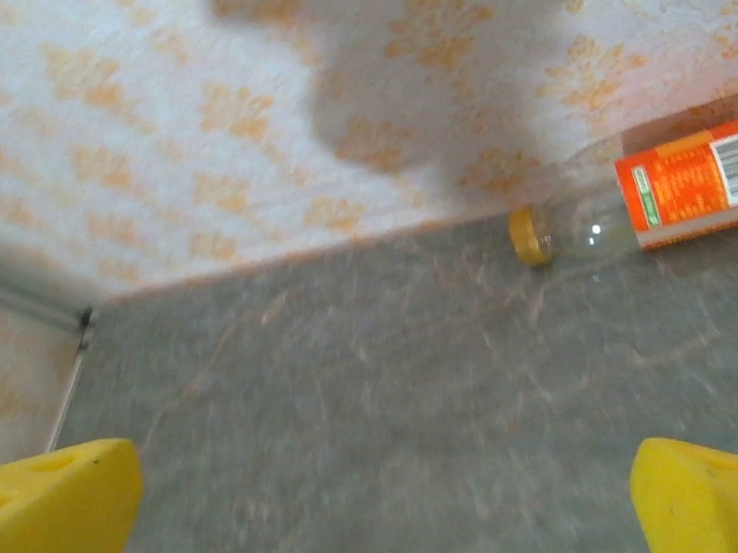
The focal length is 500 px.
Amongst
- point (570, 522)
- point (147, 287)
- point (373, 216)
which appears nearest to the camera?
point (570, 522)

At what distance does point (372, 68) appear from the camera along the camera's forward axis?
290 mm

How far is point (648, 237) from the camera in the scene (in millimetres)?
287

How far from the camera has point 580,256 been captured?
0.337 meters

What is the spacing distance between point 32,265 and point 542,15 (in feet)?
1.876

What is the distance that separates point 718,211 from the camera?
0.265 meters

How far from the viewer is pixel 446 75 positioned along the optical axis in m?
0.290

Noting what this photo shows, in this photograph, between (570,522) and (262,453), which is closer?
(570,522)

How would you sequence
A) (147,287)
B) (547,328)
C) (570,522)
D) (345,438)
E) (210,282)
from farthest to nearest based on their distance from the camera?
(147,287) → (210,282) → (345,438) → (547,328) → (570,522)

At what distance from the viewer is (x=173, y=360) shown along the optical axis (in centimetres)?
49.8

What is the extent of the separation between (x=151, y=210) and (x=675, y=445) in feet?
1.460

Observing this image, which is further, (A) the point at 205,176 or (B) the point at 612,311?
(A) the point at 205,176

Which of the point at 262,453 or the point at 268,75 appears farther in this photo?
the point at 262,453

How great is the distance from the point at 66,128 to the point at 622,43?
1.206 ft

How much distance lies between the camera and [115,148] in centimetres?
37.3

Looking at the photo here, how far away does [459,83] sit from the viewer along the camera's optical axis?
294 millimetres

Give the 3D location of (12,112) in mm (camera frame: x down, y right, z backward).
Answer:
(-114, -249, -350)

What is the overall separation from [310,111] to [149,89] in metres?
0.103

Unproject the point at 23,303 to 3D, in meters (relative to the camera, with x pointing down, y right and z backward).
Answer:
(0.032, -0.412, -0.597)

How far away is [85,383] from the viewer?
1.817ft

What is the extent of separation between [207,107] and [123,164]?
0.106 meters

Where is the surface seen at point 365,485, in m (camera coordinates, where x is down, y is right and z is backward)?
(0.145, -0.002, -0.341)

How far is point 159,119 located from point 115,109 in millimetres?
29
